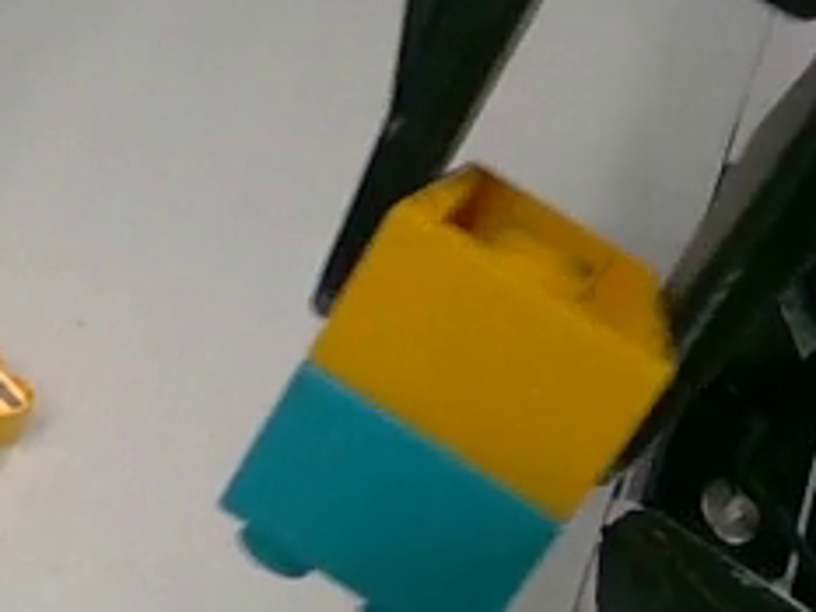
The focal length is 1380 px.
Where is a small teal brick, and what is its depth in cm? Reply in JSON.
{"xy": [341, 491], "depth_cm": 14.1}
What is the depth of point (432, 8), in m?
0.153
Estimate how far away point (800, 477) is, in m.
0.590
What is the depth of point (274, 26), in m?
0.602
